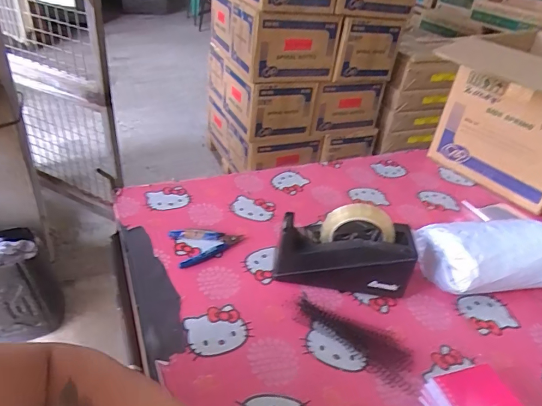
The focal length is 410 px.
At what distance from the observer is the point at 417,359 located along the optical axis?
1.787ft

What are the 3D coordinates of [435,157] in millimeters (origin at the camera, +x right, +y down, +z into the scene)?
(416, -116, 1033)

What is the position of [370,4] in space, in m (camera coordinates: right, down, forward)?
(0.497, -0.988, 2.025)

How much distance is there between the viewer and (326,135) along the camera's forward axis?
2.334 m

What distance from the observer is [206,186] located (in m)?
0.840

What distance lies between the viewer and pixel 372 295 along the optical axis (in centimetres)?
63.1

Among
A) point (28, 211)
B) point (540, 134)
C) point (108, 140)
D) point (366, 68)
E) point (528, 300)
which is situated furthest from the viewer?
point (366, 68)

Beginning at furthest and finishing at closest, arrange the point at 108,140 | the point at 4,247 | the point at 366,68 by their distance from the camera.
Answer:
the point at 366,68 → the point at 108,140 → the point at 4,247

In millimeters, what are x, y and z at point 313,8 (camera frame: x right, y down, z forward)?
(194, -896, 1878)

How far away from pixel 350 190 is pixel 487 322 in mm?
378

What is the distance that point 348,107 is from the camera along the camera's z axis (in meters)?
2.270

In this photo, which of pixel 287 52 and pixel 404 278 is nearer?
pixel 404 278

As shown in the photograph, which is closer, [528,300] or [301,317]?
[301,317]

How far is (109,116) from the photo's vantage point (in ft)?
5.713

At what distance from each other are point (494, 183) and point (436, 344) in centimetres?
52.9

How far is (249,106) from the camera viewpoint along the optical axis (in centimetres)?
206.6

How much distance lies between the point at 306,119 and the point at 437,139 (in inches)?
49.65

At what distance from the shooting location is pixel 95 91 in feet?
5.433

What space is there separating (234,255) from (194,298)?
0.107 metres

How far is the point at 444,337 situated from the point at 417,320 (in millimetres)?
41

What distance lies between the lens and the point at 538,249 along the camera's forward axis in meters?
0.616

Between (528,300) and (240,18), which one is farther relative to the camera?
(240,18)

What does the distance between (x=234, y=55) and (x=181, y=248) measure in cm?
177.4
